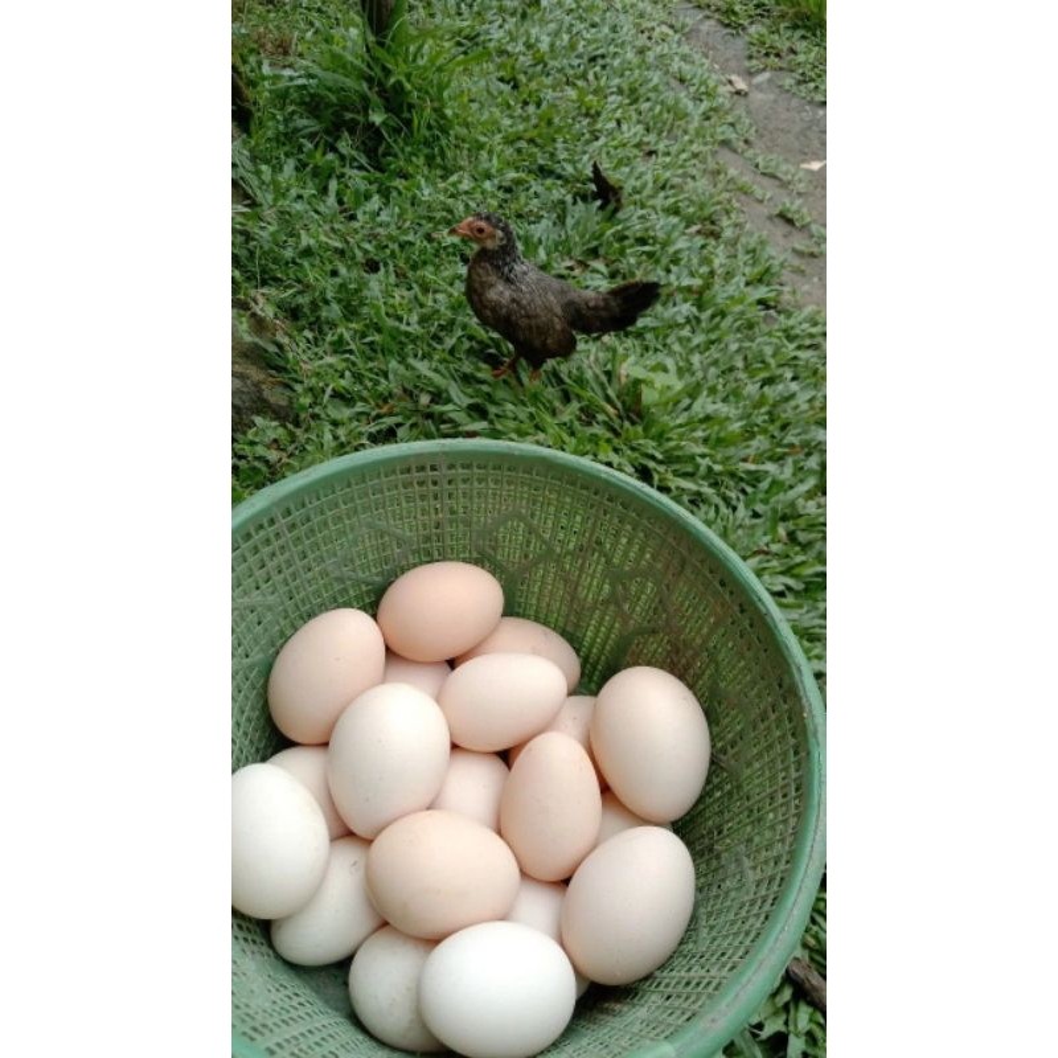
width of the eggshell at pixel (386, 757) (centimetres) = 4.1
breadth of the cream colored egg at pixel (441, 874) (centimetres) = 4.2
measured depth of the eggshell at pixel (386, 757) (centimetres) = 49.8
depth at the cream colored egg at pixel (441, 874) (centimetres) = 48.1
